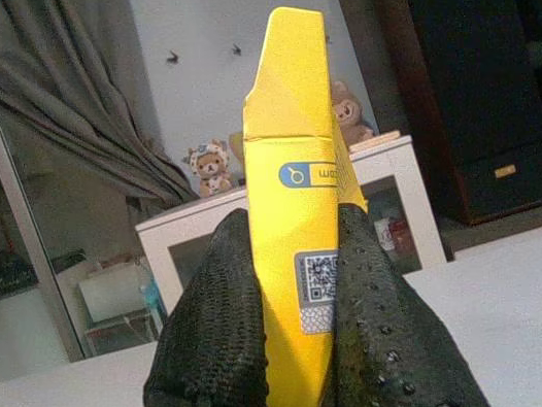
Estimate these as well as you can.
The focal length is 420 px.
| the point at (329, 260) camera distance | 7.3 cm |
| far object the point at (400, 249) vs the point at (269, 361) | The point at (400, 249) |
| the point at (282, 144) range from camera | 8.4 cm |
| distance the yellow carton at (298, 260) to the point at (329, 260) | 0.5 cm |
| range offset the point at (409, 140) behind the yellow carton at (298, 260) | 94.6 cm |
